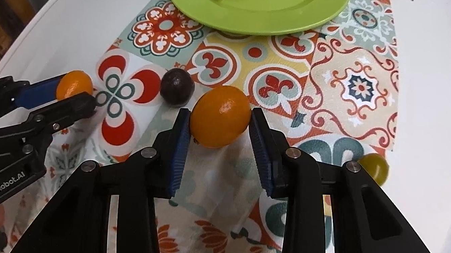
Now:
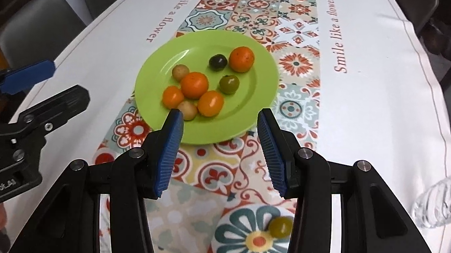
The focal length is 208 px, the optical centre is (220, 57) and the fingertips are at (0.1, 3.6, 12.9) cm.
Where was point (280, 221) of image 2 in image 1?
[371, 162]
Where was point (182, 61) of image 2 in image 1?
out of view
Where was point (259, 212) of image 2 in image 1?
[336, 147]
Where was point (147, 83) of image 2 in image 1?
out of view
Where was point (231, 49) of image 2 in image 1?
out of view
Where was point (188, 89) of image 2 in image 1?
out of view
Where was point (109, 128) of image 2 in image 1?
[126, 27]
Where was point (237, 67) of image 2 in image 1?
out of view
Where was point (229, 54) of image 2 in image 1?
out of view
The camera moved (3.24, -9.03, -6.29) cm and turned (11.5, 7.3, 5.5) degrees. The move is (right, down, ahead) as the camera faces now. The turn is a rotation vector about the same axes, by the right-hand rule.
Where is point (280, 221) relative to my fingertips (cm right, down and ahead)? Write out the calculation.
Match in image 1: (371, 162)
Lens distortion: too large to triangulate
Depth by eye ~ 15.5 cm
Right of the camera ~ 6.1 cm
Down from the camera ~ 16.6 cm
Offset = (right, down, depth) - fingertips = (6.1, 16.6, 15.5) - (0.1, 3.6, 12.9) = (6.0, 13.0, 2.6) cm
Between the fingers? no
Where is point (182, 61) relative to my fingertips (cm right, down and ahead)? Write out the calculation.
Match in image 1: out of view, so can't triangulate
Depth by eye ~ 35.6 cm
Right of the camera = (x - centre x) * depth / focal length = (182 - 220) * 35.6 / 208 = -6.5 cm
Down from the camera = (y - centre y) * depth / focal length = (61 - 57) * 35.6 / 208 = 0.7 cm
Offset = (right, down, depth) - fingertips = (-6.5, 0.7, 35.6) - (0.1, 3.6, 12.9) = (-6.6, -2.9, 22.7) cm
Between the fingers? no
